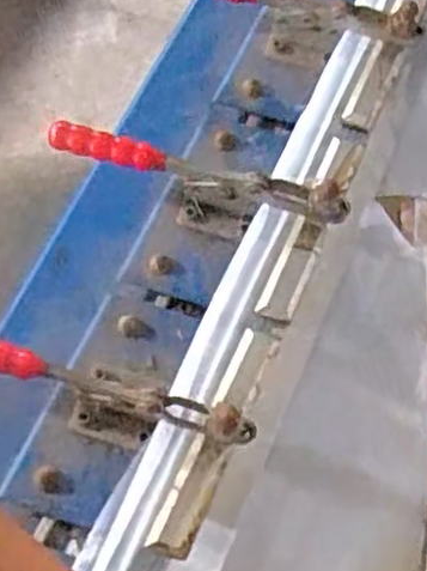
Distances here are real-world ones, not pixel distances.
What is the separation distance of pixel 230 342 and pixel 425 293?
0.475 feet

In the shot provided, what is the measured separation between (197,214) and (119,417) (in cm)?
15.2

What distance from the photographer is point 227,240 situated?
59.8 centimetres

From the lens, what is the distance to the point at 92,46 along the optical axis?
1541mm

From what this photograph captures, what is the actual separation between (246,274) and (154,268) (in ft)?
0.231

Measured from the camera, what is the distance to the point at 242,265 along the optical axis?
569mm

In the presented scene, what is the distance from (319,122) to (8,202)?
0.861 m

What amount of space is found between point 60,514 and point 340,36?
15.63 inches

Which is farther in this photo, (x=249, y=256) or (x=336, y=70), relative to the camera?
(x=336, y=70)

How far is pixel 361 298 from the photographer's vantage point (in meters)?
0.579

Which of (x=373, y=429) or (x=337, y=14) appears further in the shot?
(x=337, y=14)

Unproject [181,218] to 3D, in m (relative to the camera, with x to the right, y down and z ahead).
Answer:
(-0.024, -0.049, 0.604)

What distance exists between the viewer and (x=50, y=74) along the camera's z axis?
155.0 cm

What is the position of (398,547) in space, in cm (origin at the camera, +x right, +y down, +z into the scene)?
(11.4, 15.9, 53.8)

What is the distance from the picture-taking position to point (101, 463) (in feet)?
1.791

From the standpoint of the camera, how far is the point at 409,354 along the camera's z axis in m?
0.575

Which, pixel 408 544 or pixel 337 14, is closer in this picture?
pixel 408 544

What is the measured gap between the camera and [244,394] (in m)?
0.552

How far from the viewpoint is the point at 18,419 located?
0.568 metres

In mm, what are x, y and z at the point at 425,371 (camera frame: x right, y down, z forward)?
(142, 57, 574)

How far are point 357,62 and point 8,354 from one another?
33.6 centimetres
